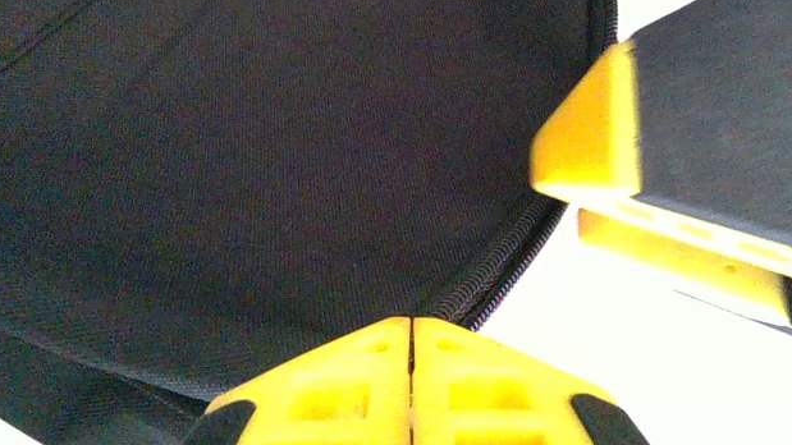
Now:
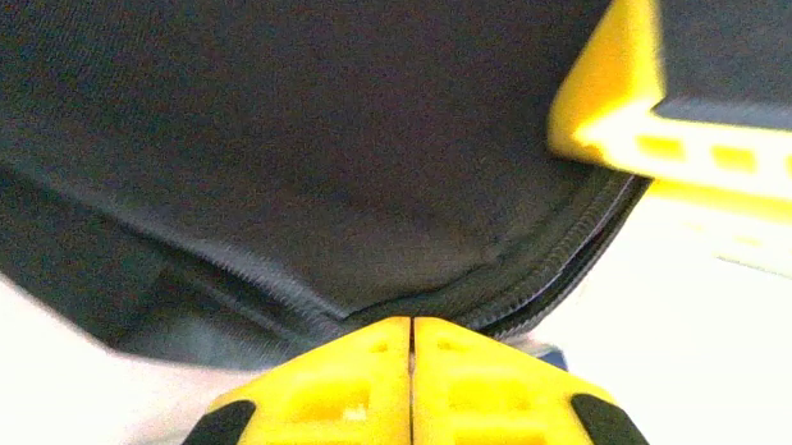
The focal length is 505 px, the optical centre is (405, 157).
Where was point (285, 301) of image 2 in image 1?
hidden
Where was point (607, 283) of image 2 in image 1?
[556, 341]
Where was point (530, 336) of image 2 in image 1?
hidden
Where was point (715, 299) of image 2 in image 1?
[657, 346]
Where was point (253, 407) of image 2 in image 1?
on the gripper
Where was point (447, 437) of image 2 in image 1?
on the gripper
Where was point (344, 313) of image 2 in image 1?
hidden
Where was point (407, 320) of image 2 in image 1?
on the gripper
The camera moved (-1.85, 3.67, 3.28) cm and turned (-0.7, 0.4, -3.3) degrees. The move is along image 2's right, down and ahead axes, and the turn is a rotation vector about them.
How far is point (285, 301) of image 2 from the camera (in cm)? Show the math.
Match in image 1: hidden, so can't triangulate
Depth ≈ 12.9 cm
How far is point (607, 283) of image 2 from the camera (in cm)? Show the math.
Match in image 1: (556, 341)
Lens distortion: small
Corrected for the turn = (556, 341) rotated by (0.7, -0.4, 3.3) degrees = (541, 342)
Disparity in x = 541 - 607 = -66 px
Pixels from centre = 541 - 405 = 136 px
Depth = (focal length × move right - pixels from centre × move ahead) / disparity = (505 × (-1.85) - 136 × 3.28) / (-66) = (-934.25 - 446.08) / (-66) = -1380.33 / (-66) = 20.9 cm
